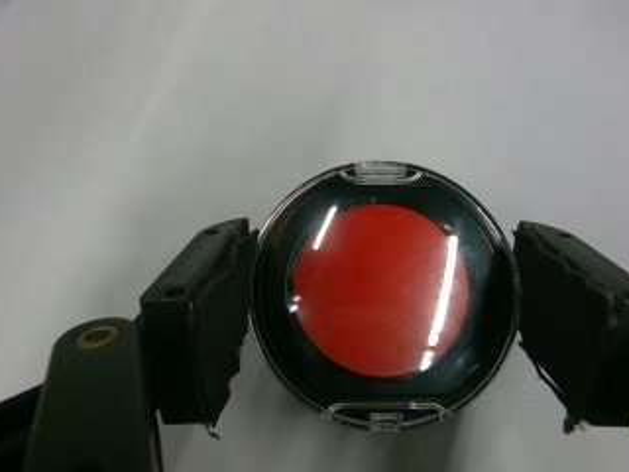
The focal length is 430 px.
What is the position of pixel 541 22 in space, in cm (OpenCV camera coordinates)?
(8.4, -7.9, 15.1)

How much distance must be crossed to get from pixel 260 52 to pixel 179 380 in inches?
4.70

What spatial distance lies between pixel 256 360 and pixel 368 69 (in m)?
0.102

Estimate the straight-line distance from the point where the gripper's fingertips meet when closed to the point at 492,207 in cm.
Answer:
4.5

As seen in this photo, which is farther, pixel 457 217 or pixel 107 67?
pixel 107 67

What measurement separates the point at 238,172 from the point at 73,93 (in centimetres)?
6.5

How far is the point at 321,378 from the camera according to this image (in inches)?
3.05

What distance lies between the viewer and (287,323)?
3.20 inches

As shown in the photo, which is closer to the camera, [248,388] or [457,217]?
[457,217]

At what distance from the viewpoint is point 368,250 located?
0.085m

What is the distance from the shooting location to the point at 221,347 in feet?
0.255

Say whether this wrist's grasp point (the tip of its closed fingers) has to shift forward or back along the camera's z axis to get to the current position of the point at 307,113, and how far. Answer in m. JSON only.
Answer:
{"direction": "forward", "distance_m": 0.030}

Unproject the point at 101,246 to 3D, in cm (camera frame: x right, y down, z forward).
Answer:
(-6.3, 0.3, 13.0)

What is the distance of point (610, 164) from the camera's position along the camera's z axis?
132 millimetres

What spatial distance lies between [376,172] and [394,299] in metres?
0.027

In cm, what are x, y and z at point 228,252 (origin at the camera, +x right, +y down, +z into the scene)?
(-1.7, 0.3, 8.5)

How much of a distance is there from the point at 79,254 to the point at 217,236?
6.4 cm

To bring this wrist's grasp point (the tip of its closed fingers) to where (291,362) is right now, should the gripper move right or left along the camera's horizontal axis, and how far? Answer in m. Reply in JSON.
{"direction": "left", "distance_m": 0.022}

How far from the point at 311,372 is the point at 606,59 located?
15.2 centimetres

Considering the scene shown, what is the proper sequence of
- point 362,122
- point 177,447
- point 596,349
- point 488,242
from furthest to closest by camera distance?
point 362,122, point 177,447, point 488,242, point 596,349

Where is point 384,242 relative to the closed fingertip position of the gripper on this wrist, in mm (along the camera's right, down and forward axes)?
(-3, -5, -26)

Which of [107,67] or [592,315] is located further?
[107,67]

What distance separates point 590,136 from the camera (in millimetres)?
136

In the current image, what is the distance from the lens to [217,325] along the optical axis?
0.076 meters

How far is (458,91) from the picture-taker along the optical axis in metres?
0.143

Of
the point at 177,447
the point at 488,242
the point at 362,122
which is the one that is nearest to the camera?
the point at 488,242

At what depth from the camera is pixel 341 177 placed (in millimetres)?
90
